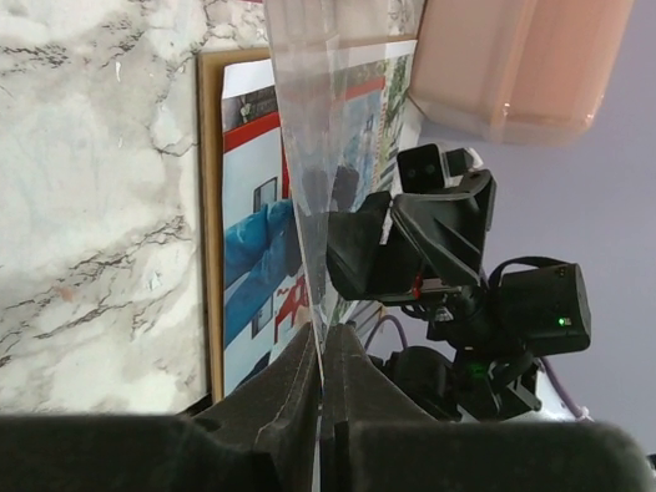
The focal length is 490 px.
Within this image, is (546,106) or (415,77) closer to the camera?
(546,106)

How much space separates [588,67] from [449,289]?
34.8cm

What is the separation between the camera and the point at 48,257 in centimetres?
17.1

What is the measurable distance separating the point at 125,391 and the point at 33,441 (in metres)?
0.218

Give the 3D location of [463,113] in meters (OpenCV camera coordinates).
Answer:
(0.159, -0.155, 0.576)

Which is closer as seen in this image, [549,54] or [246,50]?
[246,50]

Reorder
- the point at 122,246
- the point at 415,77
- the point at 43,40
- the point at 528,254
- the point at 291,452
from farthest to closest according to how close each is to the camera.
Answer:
the point at 528,254, the point at 415,77, the point at 122,246, the point at 43,40, the point at 291,452

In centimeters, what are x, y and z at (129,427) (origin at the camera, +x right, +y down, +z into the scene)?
(-1.4, 1.3, 3.4)

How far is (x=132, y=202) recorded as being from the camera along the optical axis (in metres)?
0.204

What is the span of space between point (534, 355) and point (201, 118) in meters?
0.323

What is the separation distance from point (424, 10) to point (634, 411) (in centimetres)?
66.2

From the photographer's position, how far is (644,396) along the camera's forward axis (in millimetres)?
716

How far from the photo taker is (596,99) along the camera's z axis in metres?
0.523

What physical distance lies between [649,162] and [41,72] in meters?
0.763

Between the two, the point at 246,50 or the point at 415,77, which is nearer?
the point at 246,50

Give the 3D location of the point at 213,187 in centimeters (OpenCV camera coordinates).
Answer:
(-5.7, -2.9, 25.0)

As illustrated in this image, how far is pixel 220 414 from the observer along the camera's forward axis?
0.257 feet

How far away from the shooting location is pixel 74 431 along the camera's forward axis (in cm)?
3.3

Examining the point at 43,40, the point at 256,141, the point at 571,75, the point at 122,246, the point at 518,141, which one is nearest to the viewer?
the point at 43,40

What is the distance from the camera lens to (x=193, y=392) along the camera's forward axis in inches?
11.53

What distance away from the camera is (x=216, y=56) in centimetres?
22.9

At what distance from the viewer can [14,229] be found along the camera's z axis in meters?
0.157

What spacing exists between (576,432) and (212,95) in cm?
22.6
